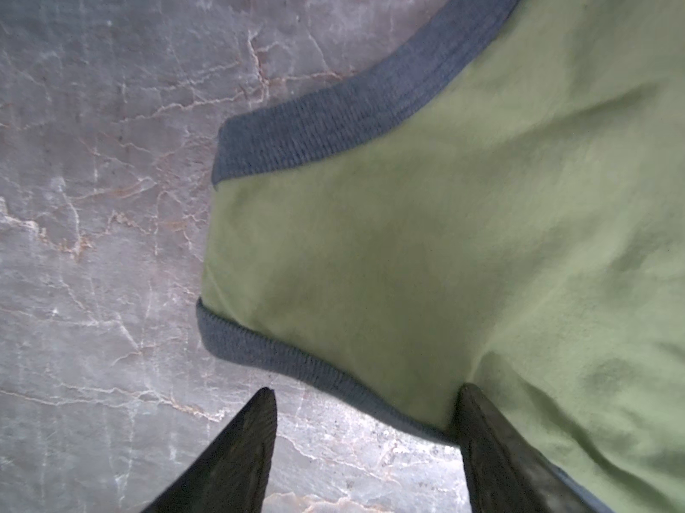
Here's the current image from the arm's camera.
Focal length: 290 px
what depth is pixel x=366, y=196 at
Maybe 3.8 in.

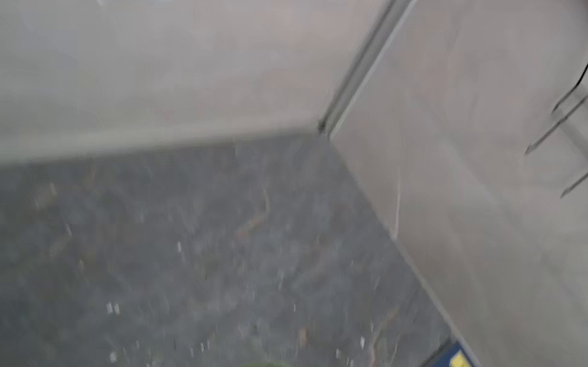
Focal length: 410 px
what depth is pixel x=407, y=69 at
Maybe 28.7 in.

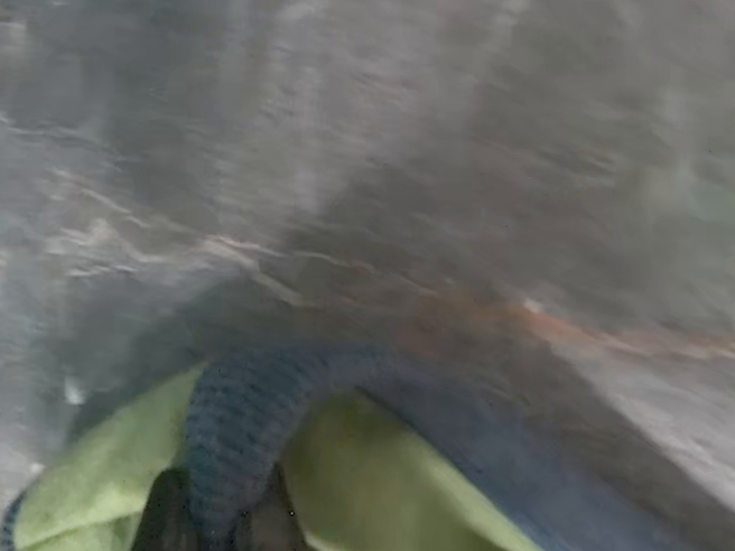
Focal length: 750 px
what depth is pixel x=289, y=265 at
Maybe 4.6 in.

